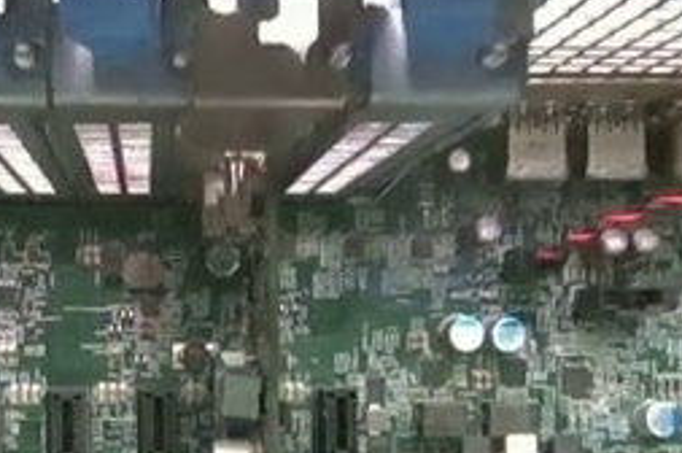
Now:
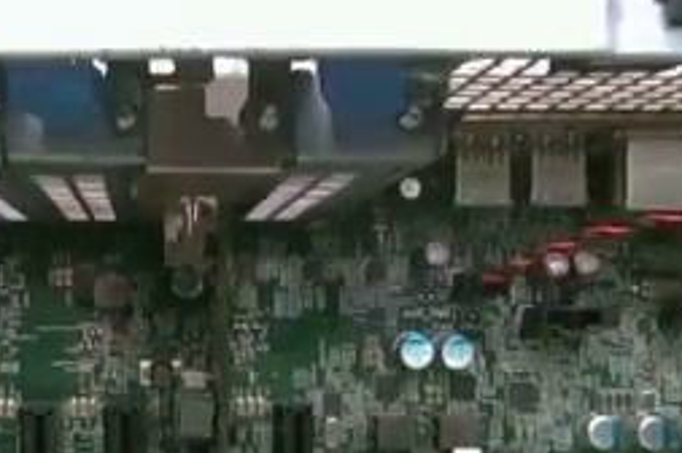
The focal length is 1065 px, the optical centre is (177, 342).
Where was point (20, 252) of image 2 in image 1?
[46, 229]
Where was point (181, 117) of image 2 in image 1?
[246, 43]
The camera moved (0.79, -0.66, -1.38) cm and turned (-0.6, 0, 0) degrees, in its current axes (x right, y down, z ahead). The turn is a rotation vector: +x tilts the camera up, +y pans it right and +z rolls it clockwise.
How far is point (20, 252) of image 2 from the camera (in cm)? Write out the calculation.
In image 1: (46, 229)
Lens distortion: small
Corrected for the turn = (46, 229) rotated by (0.6, 0, 0) degrees = (46, 218)
Shift in y = 218 - 252 = -34 px
Pixels from centre = 218 - 342 = -124 px
Depth = (focal length × move down - pixels from centre × move ahead) / shift = (1065 × (-0.66) - (-124) × (-1.38)) / (-34) = (-702.9 - 171.12) / (-34) = -874.02 / (-34) = 25.7 cm
